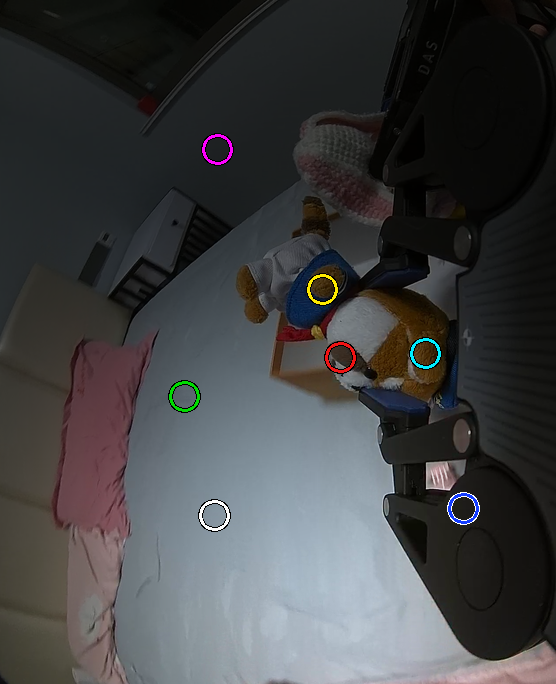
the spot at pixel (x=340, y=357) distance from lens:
5.6 in.
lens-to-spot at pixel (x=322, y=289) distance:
5.6 in.
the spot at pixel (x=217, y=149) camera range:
52.8 in.
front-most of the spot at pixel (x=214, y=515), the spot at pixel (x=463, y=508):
The spot at pixel (x=463, y=508).
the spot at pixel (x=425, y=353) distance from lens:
4.7 in.
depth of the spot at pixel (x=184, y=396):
29.4 in.
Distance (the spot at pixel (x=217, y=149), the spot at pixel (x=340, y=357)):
60.7 in.
